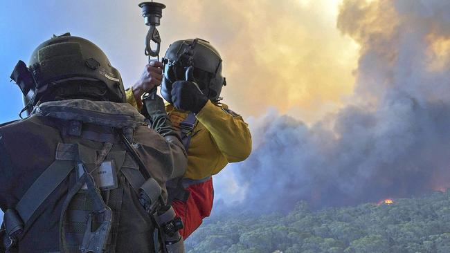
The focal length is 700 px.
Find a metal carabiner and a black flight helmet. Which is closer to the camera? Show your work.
Metal carabiner: pixel (154, 39), depth ≈ 281.1 cm
Black flight helmet: pixel (68, 72), depth ≈ 227.7 cm
Compare the depths: 227.7 < 281.1
Closer to the camera: black flight helmet
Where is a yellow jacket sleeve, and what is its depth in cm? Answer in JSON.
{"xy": [227, 130], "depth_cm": 265.6}
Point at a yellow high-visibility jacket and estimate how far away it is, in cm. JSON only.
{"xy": [210, 138], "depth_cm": 278.4}
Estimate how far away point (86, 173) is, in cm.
208.1
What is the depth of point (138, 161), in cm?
219.8
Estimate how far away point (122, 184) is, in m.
2.165
